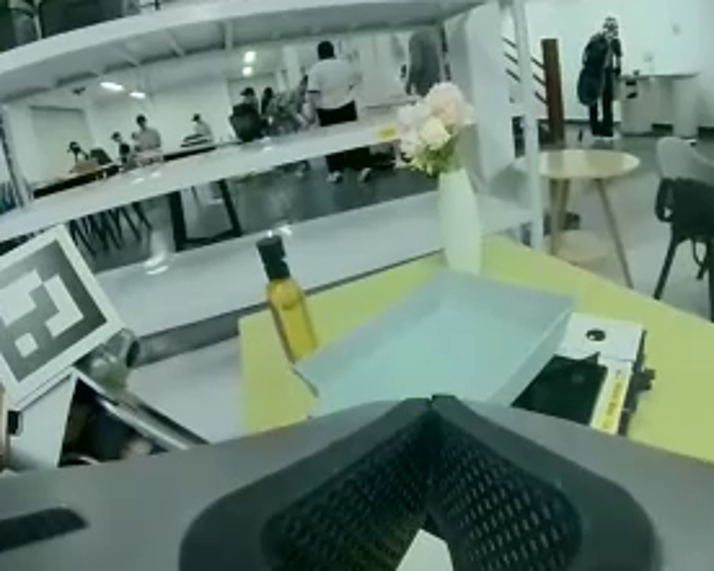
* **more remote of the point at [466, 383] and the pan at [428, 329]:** The pan at [428, 329]
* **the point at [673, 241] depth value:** 127 cm
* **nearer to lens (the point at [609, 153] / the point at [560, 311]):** The point at [560, 311]
